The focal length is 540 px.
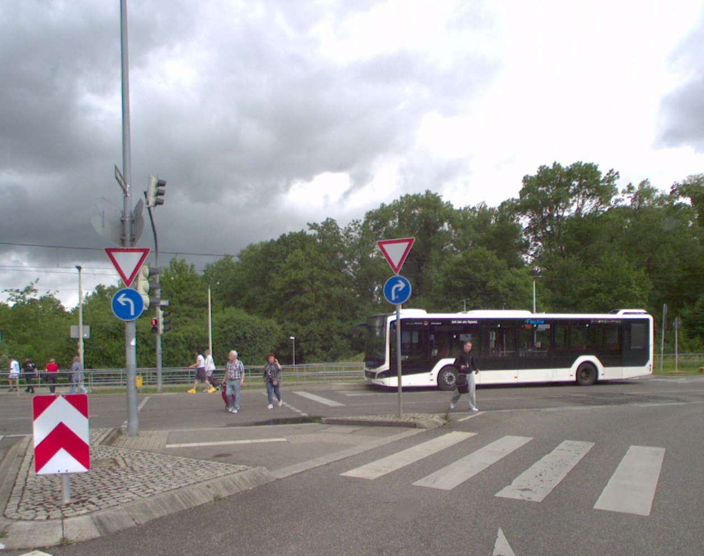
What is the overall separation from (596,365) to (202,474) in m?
19.7

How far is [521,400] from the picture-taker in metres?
15.6

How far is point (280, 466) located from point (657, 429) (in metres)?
7.32

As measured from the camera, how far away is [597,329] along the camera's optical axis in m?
24.6

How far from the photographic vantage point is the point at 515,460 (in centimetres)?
736

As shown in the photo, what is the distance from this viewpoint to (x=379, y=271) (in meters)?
68.7

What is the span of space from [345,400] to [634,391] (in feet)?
32.3

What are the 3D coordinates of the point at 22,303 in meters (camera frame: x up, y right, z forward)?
(-1.89, -23.63, 38.87)

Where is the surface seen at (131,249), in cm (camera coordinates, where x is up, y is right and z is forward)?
(48, -407, 1015)

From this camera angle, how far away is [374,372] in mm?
20027

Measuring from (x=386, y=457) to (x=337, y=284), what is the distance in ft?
187

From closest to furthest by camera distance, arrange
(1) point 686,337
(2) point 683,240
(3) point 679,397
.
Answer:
(3) point 679,397
(1) point 686,337
(2) point 683,240

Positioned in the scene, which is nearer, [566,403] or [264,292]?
[566,403]

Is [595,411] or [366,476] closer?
[366,476]

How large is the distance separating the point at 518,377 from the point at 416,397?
5506 millimetres

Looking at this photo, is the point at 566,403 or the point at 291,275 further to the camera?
the point at 291,275

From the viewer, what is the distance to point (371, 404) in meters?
15.3

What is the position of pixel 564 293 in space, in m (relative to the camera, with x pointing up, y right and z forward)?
(-2.17, 26.52, 68.54)

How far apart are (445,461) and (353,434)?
8.68 ft

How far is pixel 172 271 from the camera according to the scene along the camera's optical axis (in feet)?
219

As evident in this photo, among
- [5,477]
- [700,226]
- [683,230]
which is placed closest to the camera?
[5,477]

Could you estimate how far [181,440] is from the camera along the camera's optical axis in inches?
362

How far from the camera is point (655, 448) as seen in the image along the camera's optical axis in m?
8.06
